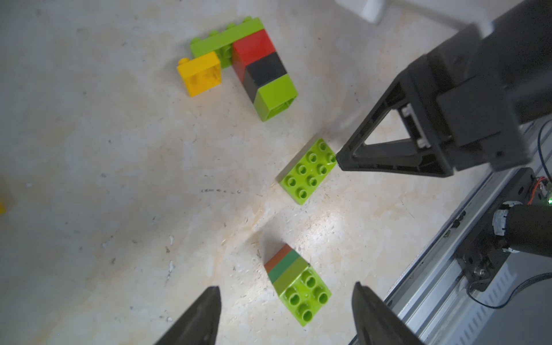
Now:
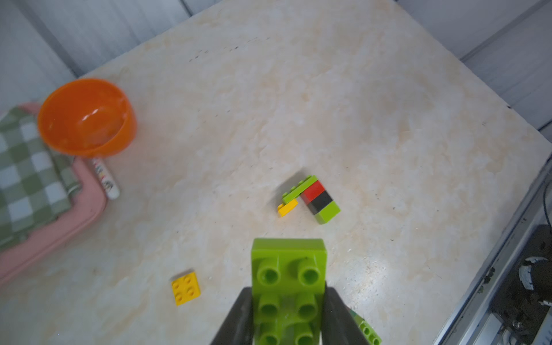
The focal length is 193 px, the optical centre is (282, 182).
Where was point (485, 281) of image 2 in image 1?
[453, 225]
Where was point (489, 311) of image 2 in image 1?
[453, 257]
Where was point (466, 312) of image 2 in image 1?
[431, 258]
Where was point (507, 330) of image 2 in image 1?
[465, 277]
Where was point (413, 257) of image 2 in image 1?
[387, 188]
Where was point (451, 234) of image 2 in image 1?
hidden
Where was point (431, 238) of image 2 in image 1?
hidden
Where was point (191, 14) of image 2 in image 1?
out of view
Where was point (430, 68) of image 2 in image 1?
out of view
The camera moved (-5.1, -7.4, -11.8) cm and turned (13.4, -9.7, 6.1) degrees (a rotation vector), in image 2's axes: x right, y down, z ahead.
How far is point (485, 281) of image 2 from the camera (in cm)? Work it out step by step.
Same point in image 1: (453, 225)
Lens distortion: small, but non-square pixels can throw off triangulation
Depth by eye ≈ 32.5 cm
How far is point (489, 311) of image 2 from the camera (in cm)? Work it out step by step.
Same point in image 1: (453, 257)
Lens distortion: small, but non-square pixels can throw off triangulation
Depth by eye ≈ 31.3 cm
